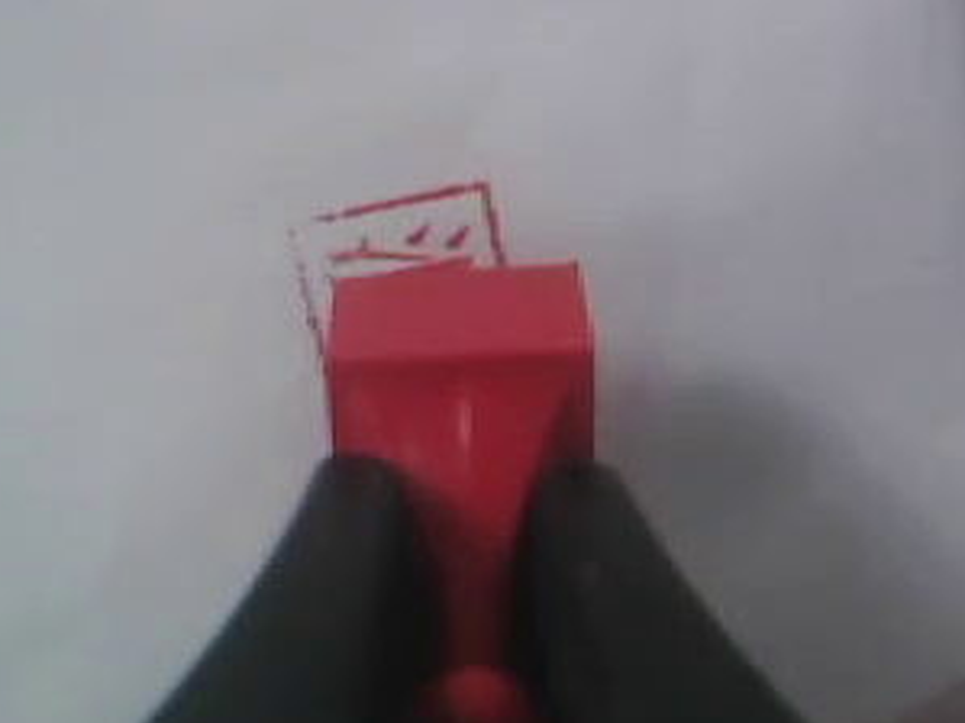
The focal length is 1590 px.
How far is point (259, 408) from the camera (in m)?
0.156
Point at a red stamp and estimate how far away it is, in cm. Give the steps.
Pixel: (446, 224)
Endpoints: (301, 290), (497, 224)
Apparent size = √((497 − 301)² + (290 − 224)²) = 207 px
True size ≈ 2.0 cm
Depth = focal length × true size / apparent size = 1590 × 2.0 / 207 = 15.4 cm
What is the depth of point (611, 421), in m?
0.158
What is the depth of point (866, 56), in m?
0.147
